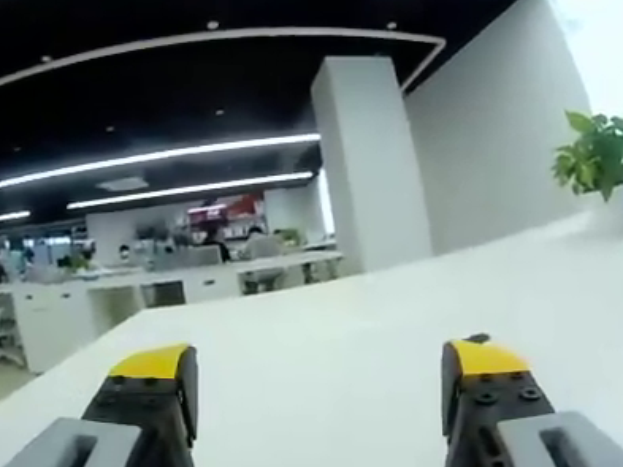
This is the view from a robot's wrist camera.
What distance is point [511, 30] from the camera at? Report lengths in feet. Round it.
approx. 6 feet
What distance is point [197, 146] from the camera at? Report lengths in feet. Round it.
approx. 13 feet
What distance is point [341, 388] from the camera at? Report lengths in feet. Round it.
approx. 1 foot
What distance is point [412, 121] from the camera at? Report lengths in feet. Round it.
approx. 11 feet
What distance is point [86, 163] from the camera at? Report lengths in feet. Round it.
approx. 11 feet
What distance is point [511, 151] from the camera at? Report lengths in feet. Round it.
approx. 7 feet
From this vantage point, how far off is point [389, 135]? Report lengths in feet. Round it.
approx. 8 feet
